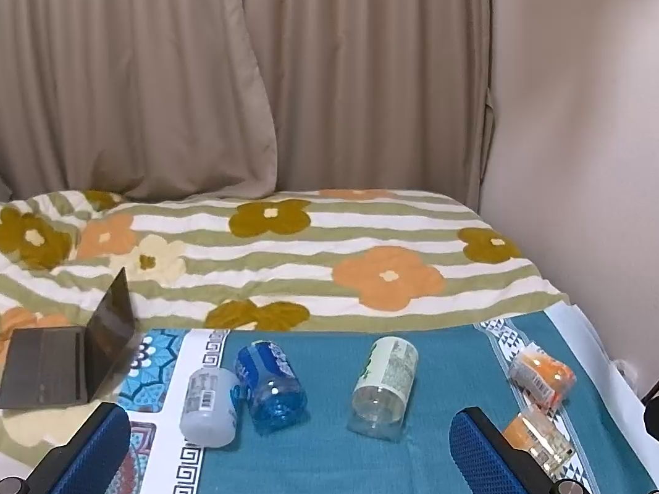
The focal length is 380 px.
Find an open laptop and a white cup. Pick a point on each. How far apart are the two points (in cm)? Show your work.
Open laptop: pixel (71, 353), depth ≈ 78.8 cm
White cup: pixel (209, 407), depth ≈ 37.2 cm
Gap across the image ≈ 43.4 cm
Depth gap = 78.8 - 37.2 = 41.6 cm
Distance = √(gap across the image² + depth gap²) = √(43.4² + 41.6²) = 60.1 cm
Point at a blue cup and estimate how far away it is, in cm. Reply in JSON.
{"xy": [272, 387], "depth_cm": 39.4}
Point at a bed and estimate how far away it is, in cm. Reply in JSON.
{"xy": [233, 253], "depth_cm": 108.6}
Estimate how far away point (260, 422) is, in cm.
41.0
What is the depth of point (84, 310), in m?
0.909
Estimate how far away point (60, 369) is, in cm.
72.8
